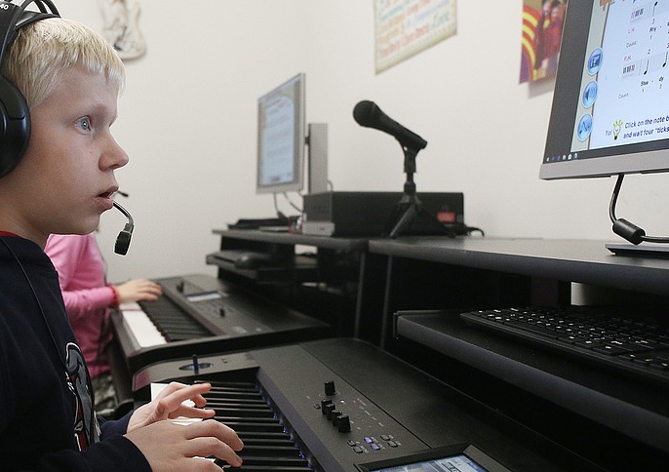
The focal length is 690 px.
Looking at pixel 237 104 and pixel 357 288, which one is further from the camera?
pixel 237 104

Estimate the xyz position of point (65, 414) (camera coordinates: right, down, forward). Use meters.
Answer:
(-0.29, 0.19, 0.74)

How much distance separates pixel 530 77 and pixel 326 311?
26.8 inches

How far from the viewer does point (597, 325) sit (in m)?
0.70

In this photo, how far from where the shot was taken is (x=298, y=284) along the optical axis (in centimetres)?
176

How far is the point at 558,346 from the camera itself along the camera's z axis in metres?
0.63

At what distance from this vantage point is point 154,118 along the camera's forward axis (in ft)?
9.39

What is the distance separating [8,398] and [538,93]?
114 centimetres

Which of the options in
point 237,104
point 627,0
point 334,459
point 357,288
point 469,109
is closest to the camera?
point 334,459

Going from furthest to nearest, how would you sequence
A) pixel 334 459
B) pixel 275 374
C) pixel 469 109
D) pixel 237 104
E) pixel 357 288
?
pixel 237 104 > pixel 469 109 > pixel 357 288 > pixel 275 374 > pixel 334 459

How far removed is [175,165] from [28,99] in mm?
2143

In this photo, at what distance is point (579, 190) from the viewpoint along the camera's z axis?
51.3 inches

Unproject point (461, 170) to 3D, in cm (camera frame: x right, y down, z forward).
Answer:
(31, -16, 172)

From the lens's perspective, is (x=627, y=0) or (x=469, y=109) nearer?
(x=627, y=0)

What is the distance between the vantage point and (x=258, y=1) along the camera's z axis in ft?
9.76

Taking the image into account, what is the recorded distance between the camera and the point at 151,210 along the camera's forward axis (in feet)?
9.42

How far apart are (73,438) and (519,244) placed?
0.62m

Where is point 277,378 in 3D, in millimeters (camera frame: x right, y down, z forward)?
(-85, 210, 1015)

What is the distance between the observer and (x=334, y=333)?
1.46m

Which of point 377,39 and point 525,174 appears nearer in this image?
point 525,174

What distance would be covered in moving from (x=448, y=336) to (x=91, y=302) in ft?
4.74

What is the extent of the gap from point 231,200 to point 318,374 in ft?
6.61

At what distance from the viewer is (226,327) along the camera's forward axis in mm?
1459
